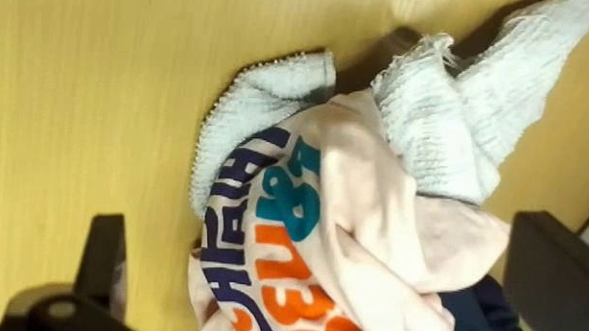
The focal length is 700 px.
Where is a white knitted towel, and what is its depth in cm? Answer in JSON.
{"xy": [282, 85], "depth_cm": 42.2}
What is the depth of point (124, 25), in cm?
39.3
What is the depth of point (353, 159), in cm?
36.1
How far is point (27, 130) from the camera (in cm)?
41.2
